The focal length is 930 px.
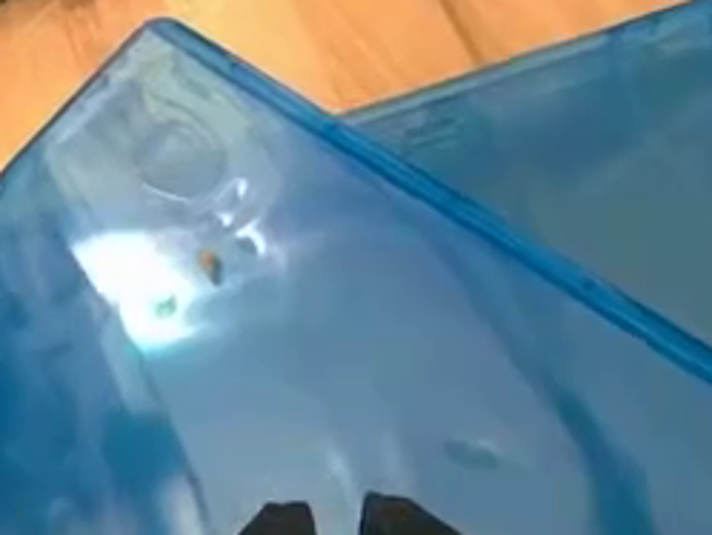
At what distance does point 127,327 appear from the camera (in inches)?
5.67

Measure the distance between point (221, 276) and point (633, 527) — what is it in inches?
2.72

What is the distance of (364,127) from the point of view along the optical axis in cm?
16.5

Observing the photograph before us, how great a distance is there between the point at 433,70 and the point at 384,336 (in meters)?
0.065

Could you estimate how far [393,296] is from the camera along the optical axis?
0.137 metres

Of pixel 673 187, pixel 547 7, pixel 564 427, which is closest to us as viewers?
pixel 564 427

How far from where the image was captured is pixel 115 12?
0.208 metres

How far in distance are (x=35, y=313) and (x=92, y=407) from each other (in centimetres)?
2.1

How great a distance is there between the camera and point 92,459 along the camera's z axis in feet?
0.444

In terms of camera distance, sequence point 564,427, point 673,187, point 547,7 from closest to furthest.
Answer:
point 564,427 < point 673,187 < point 547,7

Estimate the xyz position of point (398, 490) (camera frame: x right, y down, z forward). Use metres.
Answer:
(0.006, 0.030, 0.125)

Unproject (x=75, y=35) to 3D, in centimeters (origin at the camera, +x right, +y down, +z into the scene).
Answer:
(-6.3, -5.2, 20.8)

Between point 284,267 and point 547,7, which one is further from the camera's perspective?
point 547,7

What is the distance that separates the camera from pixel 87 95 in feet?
0.535

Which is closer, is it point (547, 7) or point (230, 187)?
point (230, 187)

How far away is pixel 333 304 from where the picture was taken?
138 mm

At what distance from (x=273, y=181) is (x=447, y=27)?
55 millimetres

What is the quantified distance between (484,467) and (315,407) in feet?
0.082

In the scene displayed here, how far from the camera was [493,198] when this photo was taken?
14.9 cm

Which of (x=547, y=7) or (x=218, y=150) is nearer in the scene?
(x=218, y=150)

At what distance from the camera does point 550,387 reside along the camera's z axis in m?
0.127

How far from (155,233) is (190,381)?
27 millimetres

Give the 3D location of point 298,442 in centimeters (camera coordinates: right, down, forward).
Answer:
(-0.8, 2.5, 13.0)
